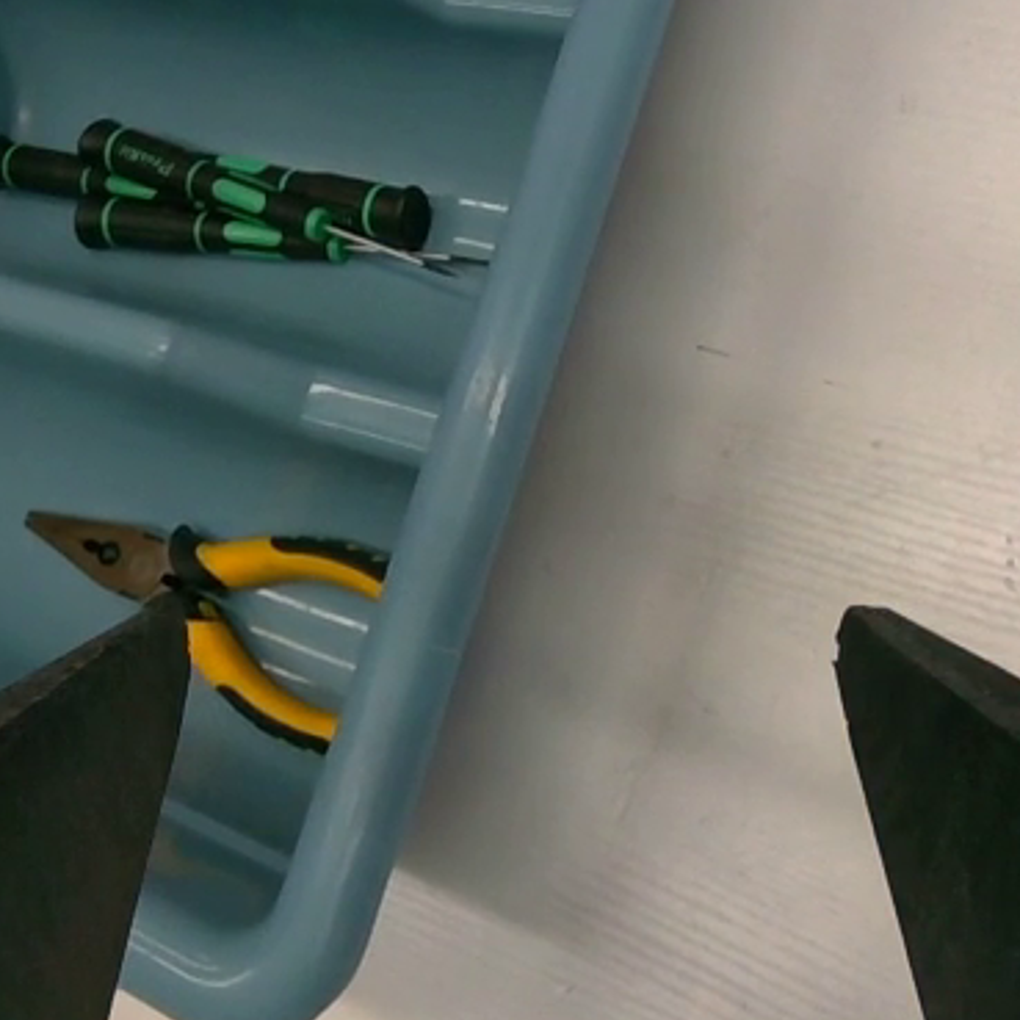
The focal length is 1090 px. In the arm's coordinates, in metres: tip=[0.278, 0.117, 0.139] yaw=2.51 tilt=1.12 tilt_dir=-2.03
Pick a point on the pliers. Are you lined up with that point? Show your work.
Pliers: pixel (136, 562)
Spot straight below the gripper: (706, 686)
Gap right in the image ~ -0.171 m
Gap up in the image ~ 0.040 m
Image right, in the arm's axes = (cos(yaw), sin(yaw)) = (cos(2.51), sin(2.51)) = (-0.807, 0.590)
Image up, in the arm's axes = (-sin(yaw), cos(yaw)) = (-0.590, -0.807)
Move = gap right * image right + gap up * image up = -0.171 * (-0.807, 0.590) + 0.040 * (-0.590, -0.807) = (0.114, -0.133) m
Target = tip + move = (0.278, 0.117) + (0.114, -0.133) = (0.392, -0.016) m
Length of the move = sqrt(0.114**2 + (-0.133)**2) = 0.175 m
Lined up (within 0.02 m)? 0.175 >= 0.02, so no
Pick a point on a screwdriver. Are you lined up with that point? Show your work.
Screwdriver: pixel (393, 216)
Spot straight below the gripper: (706, 686)
Gap right in the image ~ -0.082 m
Gap up in the image ~ 0.137 m
Image right, in the arm's axes = (cos(yaw), sin(yaw)) = (cos(2.51), sin(2.51)) = (-0.807, 0.590)
Image up, in the arm's axes = (-sin(yaw), cos(yaw)) = (-0.590, -0.807)
Move = gap right * image right + gap up * image up = -0.082 * (-0.807, 0.590) + 0.137 * (-0.590, -0.807) = (-0.015, -0.159) m
Target = tip + move = (0.278, 0.117) + (-0.015, -0.159) = (0.263, -0.042) m
Length of the move = sqrt((-0.015)**2 + (-0.159)**2) = 0.160 m
Lined up (within 0.02 m)? 0.160 >= 0.02, so no
